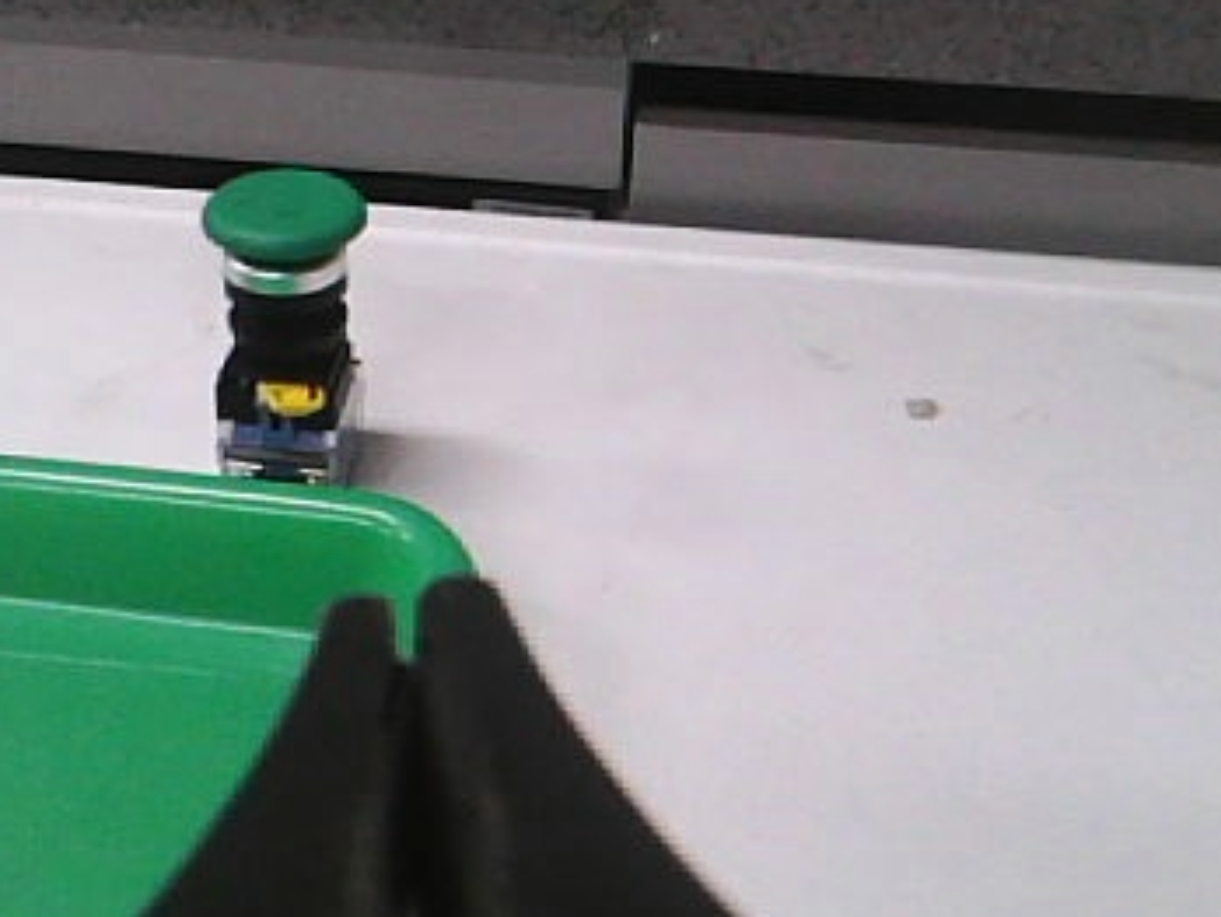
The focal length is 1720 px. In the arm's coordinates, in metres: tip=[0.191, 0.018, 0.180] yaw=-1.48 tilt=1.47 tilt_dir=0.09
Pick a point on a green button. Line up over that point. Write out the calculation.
Green button: at (281, 327)
Where the gripper would land: below the picture
Offset right in the picture: about -0.031 m
Offset up in the picture: about 0.257 m
Picture right, in the arm's axes = (cos(yaw), sin(yaw)) = (cos(-1.48), sin(-1.48)) = (0.091, -0.996)
Picture up, in the arm's axes = (-sin(yaw), cos(yaw)) = (0.996, 0.091)
Move = offset right * picture right + offset up * picture up = -0.031 * (0.091, -0.996) + 0.257 * (0.996, 0.091) = (0.253, 0.054) m
Goal = tip + move = (0.191, 0.018) + (0.253, 0.054) = (0.444, 0.072) m
Distance to move = sqrt(0.253^2 + 0.054^2) = 0.259 m
Lined up to begin with (within 0.02 m)? 0.259 >= 0.02, so no
